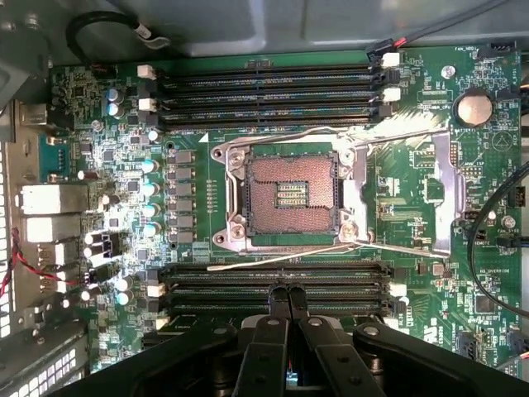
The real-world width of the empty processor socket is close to 6 centimeters.
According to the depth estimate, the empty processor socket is 21 centimeters from the camera.
